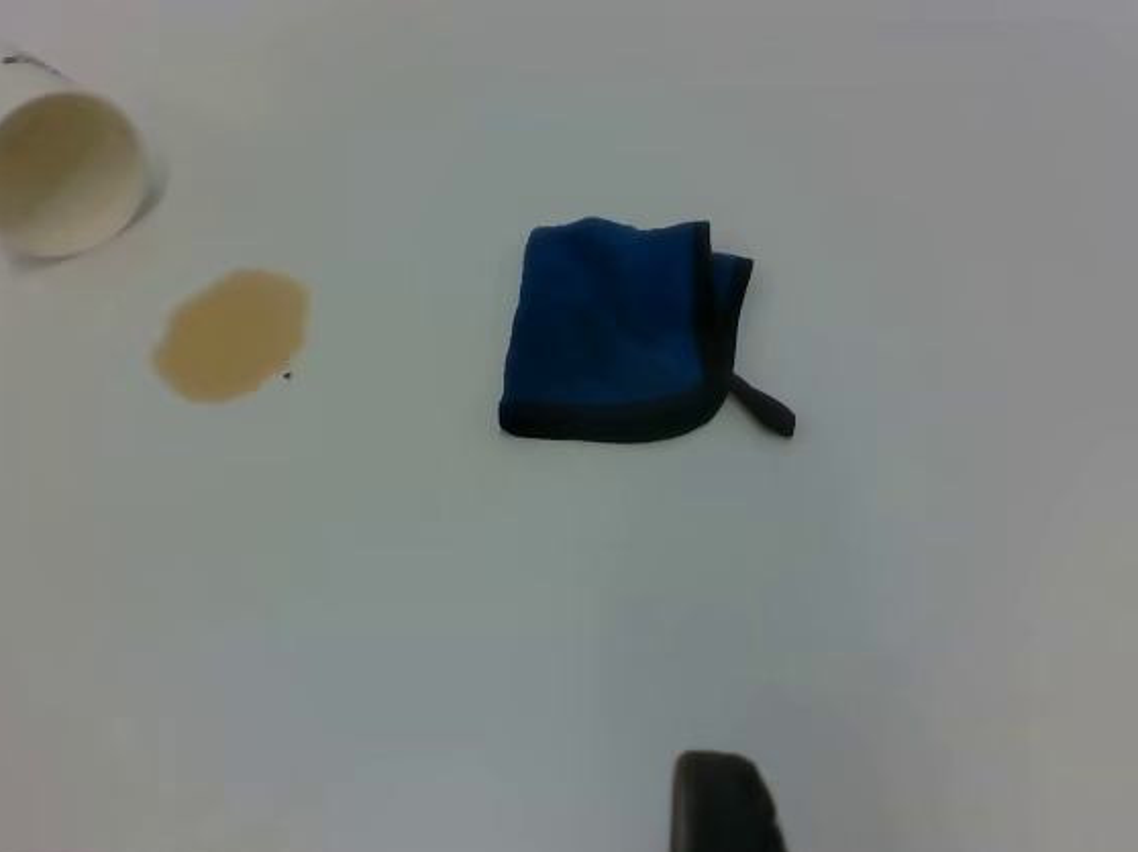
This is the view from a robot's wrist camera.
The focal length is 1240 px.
(1) Would turning the camera right swing it away from or toward the stain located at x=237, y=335?
A. away from
B. toward
Solution: A.
(2) To push the blue rag away from the cup, should I put my hand on the left or right side of the blue rag, as seen from the camera?
A. left
B. right
Solution: A.
(3) For an arm entering from the right edge of the camera's view, which of the blue rag or the cup is first in line?
A. the blue rag
B. the cup
Solution: A.
